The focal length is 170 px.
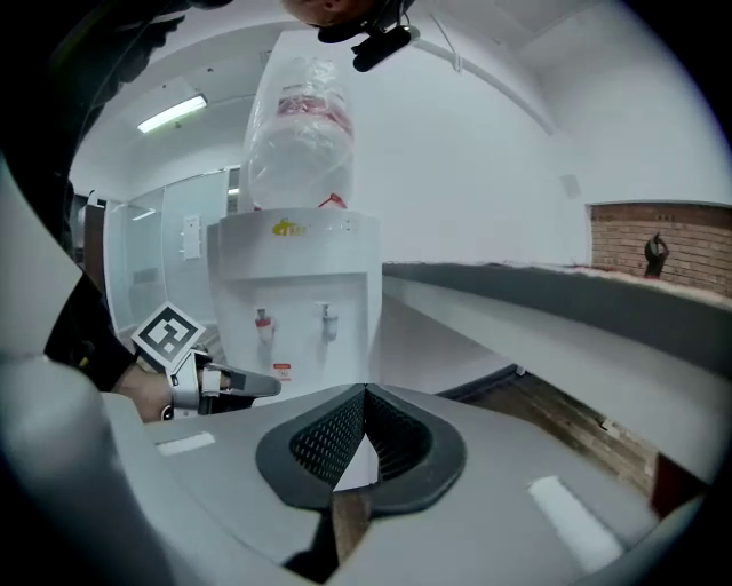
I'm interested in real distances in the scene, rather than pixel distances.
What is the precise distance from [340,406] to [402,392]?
3.9cm

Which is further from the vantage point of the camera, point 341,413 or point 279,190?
point 279,190

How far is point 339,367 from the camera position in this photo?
32.1cm

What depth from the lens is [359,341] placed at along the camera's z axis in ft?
1.02

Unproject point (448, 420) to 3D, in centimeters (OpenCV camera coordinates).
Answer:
(3.6, 5.6, 6.2)

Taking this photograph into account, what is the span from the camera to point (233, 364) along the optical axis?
274 millimetres

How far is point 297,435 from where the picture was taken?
5.4 cm

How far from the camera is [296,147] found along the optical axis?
25.7 cm

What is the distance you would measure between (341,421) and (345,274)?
226 mm

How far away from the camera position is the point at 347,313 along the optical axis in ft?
0.98

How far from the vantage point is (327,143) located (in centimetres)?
26.1

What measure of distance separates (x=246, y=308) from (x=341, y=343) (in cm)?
18.2

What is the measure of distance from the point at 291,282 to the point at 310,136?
0.28 m

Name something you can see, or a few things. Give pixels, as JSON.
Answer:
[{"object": "dispenser", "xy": [300, 285]}]

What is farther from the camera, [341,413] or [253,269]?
[253,269]

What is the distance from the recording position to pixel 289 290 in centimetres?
27.6

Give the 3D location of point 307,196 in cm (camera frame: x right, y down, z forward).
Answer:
(-11.2, -18.1, 28.9)
